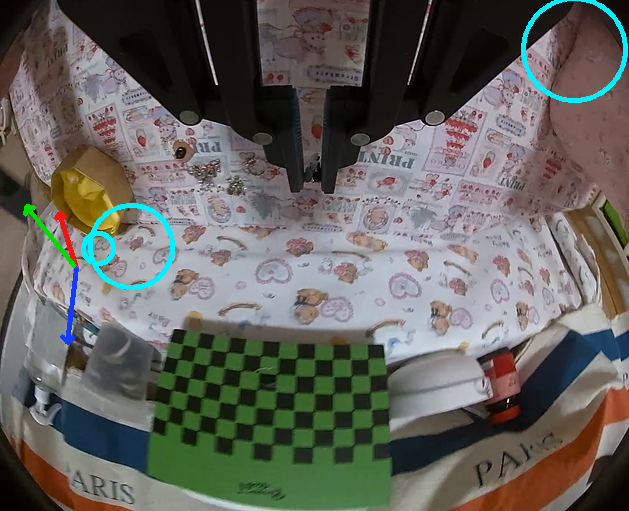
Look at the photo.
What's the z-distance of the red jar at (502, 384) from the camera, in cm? Around 19.4 cm
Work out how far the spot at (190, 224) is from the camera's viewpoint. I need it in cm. Around 26.7 cm
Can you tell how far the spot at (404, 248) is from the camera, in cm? Around 26.3 cm
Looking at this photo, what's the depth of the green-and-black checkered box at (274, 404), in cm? Around 13.7 cm
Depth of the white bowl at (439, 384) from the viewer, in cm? Around 15.9 cm
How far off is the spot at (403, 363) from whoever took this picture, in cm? Around 20.8 cm
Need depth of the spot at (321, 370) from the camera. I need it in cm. Around 15.6 cm
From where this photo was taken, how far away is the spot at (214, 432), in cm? Around 11.8 cm
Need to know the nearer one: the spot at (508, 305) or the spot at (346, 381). The spot at (346, 381)
